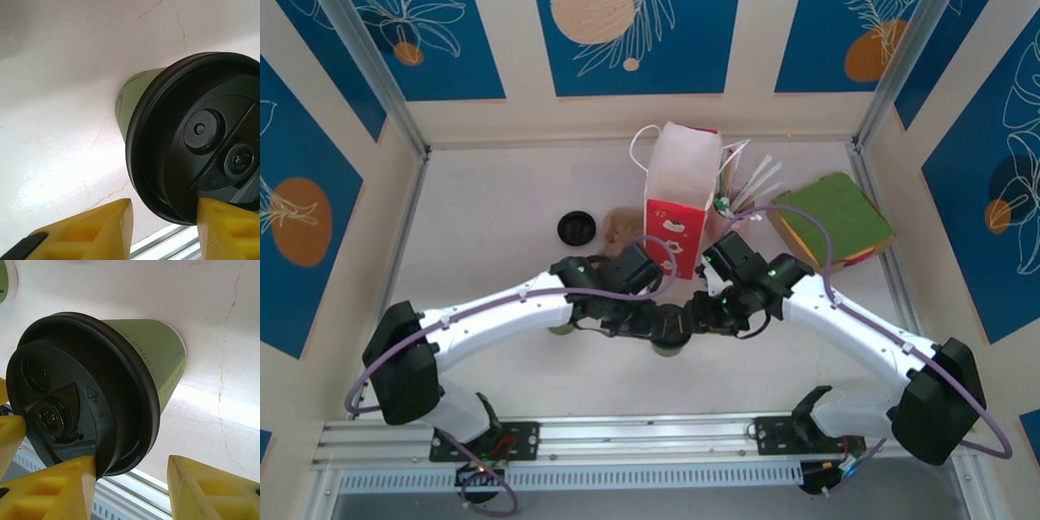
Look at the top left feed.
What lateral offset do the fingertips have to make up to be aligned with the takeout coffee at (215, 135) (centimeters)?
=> That's 2.2cm to the right.
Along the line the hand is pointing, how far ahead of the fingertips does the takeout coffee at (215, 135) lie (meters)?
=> Looks like 0.013m.
